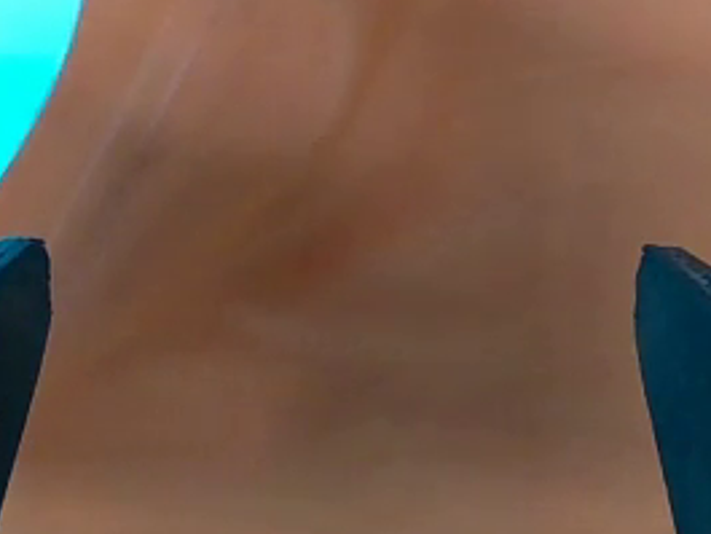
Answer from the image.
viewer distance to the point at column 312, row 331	20.9 centimeters
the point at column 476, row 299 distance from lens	20.4 centimeters
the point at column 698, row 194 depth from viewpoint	19.2 centimeters
